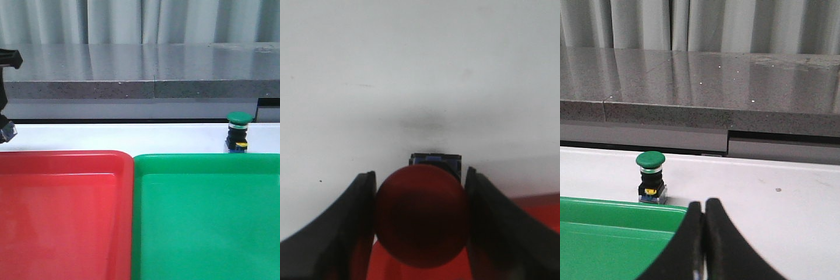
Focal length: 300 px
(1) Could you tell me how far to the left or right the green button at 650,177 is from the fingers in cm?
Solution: left: 7.1 cm
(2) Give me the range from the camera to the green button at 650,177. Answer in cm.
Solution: 39.4 cm
